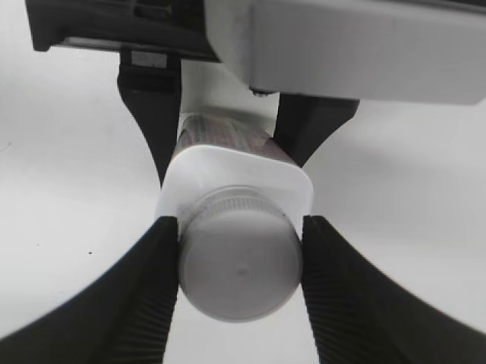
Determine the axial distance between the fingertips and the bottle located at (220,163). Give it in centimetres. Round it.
2
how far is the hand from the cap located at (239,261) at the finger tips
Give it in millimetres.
14
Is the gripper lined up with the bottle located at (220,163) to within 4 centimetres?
yes
